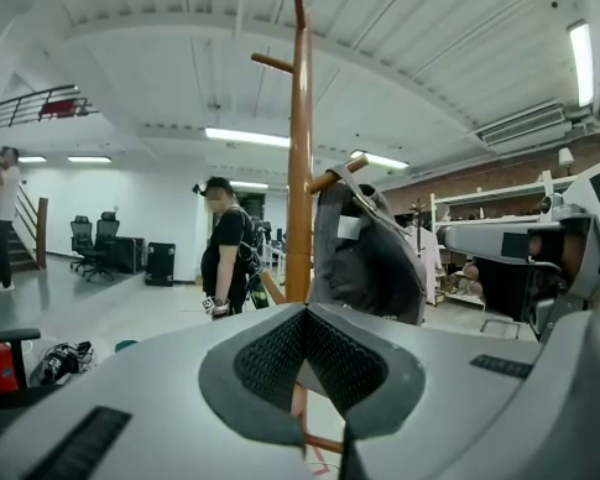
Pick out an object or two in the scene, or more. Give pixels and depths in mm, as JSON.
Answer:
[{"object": "cap", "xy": [369, 257], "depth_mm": 235}, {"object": "pole", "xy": [300, 146], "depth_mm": 222}, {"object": "person", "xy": [227, 251], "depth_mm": 1095}]

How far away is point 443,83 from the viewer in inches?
50.55

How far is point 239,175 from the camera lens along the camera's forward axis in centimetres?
436.9

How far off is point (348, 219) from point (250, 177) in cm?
470.0

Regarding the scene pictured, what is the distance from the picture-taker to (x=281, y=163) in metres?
4.018

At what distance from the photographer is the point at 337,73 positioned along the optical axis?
142.8cm

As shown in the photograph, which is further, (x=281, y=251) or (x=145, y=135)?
(x=281, y=251)

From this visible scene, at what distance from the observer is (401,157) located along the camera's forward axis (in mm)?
3392

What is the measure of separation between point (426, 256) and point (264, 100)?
9.782ft

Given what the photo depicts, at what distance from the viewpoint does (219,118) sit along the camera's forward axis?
2.226 meters

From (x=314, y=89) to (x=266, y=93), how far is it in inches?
22.50

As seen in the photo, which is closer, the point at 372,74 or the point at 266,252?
the point at 372,74

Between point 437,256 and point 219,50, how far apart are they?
11.501 ft

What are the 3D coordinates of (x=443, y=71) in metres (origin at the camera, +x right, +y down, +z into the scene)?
(1.462, -1.643, 1.121)

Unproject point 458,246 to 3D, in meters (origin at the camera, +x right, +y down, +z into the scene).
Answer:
(0.140, 0.010, 0.137)

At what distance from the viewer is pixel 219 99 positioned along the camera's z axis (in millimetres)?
1813

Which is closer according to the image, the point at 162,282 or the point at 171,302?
the point at 171,302

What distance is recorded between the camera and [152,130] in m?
2.263
